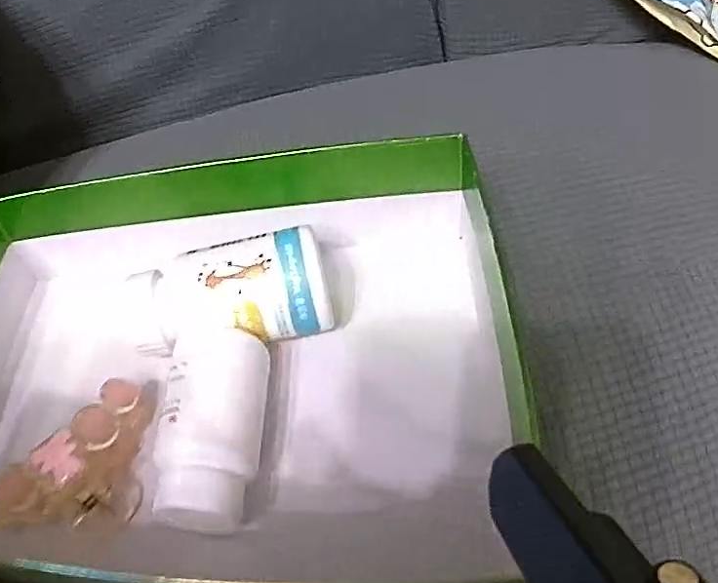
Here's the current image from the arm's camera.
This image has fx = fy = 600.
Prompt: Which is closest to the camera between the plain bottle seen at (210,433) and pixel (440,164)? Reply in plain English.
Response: Between the plain bottle seen at (210,433) and pixel (440,164), the one closer to the camera is the plain bottle seen at (210,433).

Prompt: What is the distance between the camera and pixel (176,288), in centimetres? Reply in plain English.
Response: The depth of pixel (176,288) is 26.7 cm.

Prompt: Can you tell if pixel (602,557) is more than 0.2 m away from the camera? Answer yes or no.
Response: no

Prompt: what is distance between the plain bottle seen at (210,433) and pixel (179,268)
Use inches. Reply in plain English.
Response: The distance from the plain bottle seen at (210,433) to pixel (179,268) is 3.2 in.

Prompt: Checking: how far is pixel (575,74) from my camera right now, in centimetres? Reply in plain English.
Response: Measured from the camera, pixel (575,74) is 44.5 cm away.

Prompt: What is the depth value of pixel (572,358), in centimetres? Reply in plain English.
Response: In camera coordinates, pixel (572,358) has a depth of 28.1 cm.

